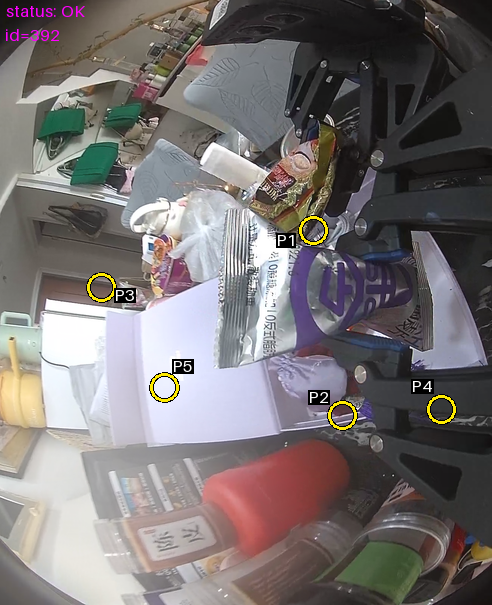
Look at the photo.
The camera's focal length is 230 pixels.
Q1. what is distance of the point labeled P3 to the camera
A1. ~124.5 inches

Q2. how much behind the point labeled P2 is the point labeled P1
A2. ~2.4 inches

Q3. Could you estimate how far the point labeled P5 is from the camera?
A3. ~12.0 inches

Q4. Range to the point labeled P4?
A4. ~1.6 inches

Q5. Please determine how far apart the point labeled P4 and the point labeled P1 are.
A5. ~9.9 inches

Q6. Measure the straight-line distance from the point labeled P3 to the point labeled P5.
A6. ~147.2 inches

